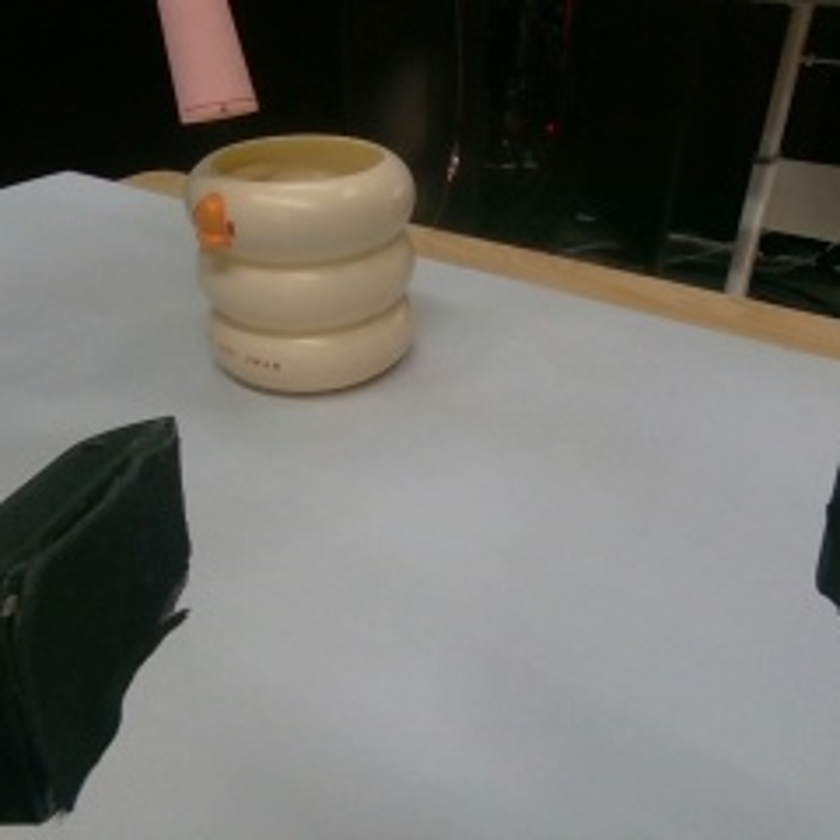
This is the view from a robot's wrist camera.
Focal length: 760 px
The cup has a width of 9.3 cm.
In this image, the depth of the cup is roughly 32.1 cm.
